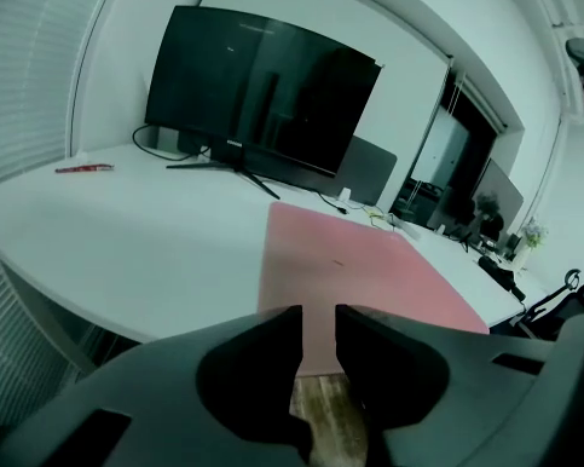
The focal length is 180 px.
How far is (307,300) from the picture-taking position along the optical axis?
23.0cm

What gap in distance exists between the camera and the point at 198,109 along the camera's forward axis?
428 millimetres

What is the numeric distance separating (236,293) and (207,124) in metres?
0.481

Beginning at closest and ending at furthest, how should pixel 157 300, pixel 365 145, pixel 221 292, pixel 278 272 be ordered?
pixel 157 300 < pixel 221 292 < pixel 278 272 < pixel 365 145

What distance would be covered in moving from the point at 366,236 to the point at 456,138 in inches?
51.08

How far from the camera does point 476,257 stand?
0.708 m

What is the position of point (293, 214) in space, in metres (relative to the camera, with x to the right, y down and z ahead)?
(0.002, -0.046, 0.446)

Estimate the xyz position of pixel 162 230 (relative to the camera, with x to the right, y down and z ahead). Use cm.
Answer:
(-19.7, -0.2, 25.4)

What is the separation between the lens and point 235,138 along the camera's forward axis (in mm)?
475

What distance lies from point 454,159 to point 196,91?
1.628 meters

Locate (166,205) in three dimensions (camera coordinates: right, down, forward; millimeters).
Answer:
(-237, -49, 312)

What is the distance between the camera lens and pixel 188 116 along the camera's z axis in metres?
0.438

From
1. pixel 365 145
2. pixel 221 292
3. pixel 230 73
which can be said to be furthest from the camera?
pixel 365 145

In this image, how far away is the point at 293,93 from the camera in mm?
405

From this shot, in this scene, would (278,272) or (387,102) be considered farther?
(387,102)

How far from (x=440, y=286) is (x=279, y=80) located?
0.656 metres

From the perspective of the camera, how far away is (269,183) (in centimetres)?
60.7

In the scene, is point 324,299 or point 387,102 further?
point 387,102

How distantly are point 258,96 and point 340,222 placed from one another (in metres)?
0.413

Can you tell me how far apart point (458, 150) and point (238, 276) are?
166.2cm

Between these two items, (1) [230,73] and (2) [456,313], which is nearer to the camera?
(2) [456,313]

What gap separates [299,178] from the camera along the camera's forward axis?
65.5cm

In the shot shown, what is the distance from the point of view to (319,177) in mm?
656
